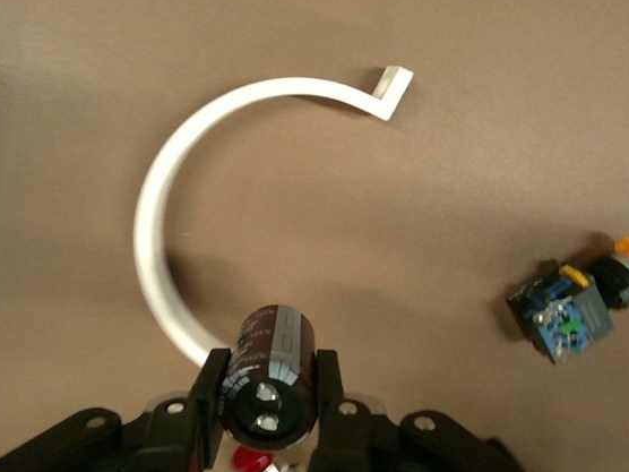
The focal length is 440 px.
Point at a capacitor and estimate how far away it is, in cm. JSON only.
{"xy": [267, 404], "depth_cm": 13.0}
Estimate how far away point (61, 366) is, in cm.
24.0
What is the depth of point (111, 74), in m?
0.212
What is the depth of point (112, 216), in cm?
22.6
